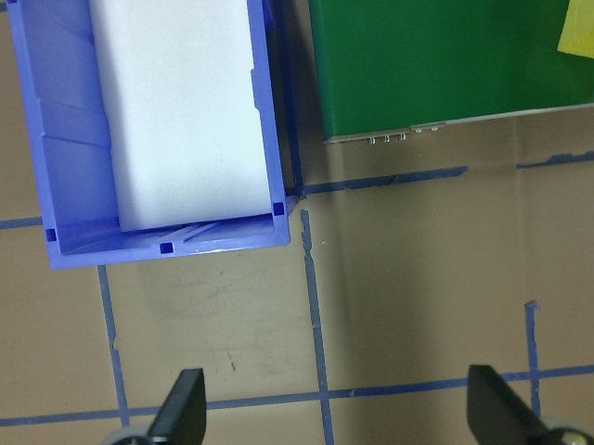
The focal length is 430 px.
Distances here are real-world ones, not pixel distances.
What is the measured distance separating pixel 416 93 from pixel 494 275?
8.86 inches

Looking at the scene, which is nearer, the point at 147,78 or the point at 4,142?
the point at 147,78

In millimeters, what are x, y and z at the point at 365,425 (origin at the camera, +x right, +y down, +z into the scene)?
(75, 237, 502)

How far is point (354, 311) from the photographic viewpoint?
489 mm

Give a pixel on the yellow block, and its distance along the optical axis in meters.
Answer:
(577,28), 0.377 meters

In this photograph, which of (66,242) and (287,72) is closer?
(66,242)

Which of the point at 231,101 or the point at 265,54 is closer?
the point at 265,54

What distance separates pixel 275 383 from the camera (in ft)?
1.65

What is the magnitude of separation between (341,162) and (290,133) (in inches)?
2.54

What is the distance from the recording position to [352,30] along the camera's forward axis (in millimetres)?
389

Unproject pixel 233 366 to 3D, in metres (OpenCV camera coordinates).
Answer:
(-0.079, 0.169, 0.504)

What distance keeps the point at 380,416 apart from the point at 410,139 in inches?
12.58

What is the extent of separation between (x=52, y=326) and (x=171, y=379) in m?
0.15

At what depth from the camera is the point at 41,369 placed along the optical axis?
0.52m

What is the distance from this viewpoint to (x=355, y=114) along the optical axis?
396 millimetres

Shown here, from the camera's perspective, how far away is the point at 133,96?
448mm

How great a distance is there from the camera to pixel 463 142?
463 millimetres

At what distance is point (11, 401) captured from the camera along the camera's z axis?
52.4 cm
